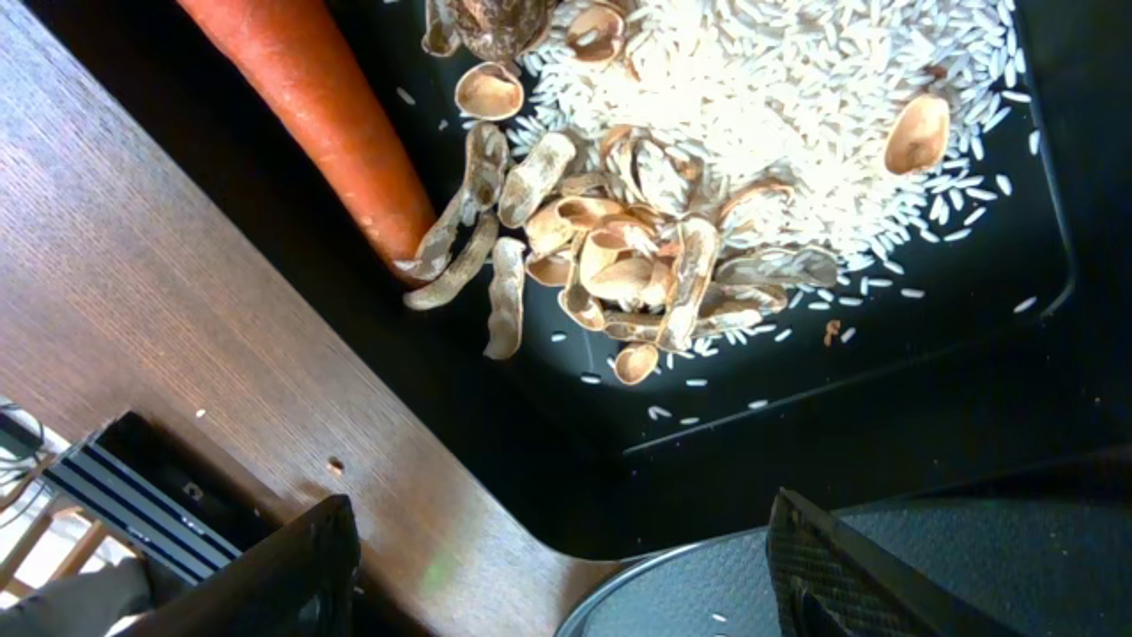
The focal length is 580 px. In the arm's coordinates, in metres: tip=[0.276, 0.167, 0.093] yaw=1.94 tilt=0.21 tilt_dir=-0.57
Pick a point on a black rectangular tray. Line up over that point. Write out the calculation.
Black rectangular tray: pixel (968, 391)
Spot straight below the gripper: (613, 280)
Gap right in the image ≈ 0.105 m
Gap up in the image ≈ -0.027 m
Image right, in the arm's axes = (cos(yaw), sin(yaw)) = (cos(1.94), sin(1.94)) = (-0.361, 0.933)
Image up, in the arm's axes = (-sin(yaw), cos(yaw)) = (-0.933, -0.361)
Move = gap right * image right + gap up * image up = 0.105 * (-0.361, 0.933) + (-0.027) * (-0.933, -0.361) = (-0.013, 0.108) m
Goal = tip + move = (0.276, 0.167) + (-0.013, 0.108) = (0.263, 0.275) m
Distance to move = sqrt((-0.013)^2 + 0.108^2) = 0.109 m
Already lined up (within 0.02 m)? 0.109 >= 0.02, so no
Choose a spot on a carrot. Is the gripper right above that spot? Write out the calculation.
Carrot: pixel (276, 36)
Spot straight below the gripper: (613, 280)
Gap right in the image ≈ -0.080 m
Gap up in the image ≈ 0.062 m
Image right, in the arm's axes = (cos(yaw), sin(yaw)) = (cos(1.94), sin(1.94)) = (-0.361, 0.933)
Image up, in the arm's axes = (-sin(yaw), cos(yaw)) = (-0.933, -0.361)
Move = gap right * image right + gap up * image up = -0.080 * (-0.361, 0.933) + 0.062 * (-0.933, -0.361) = (-0.029, -0.097) m
Goal = tip + move = (0.276, 0.167) + (-0.029, -0.097) = (0.247, 0.070) m
Distance to move = sqrt((-0.029)^2 + (-0.097)^2) = 0.101 m
Lined up (within 0.02 m)? 0.101 >= 0.02, so no
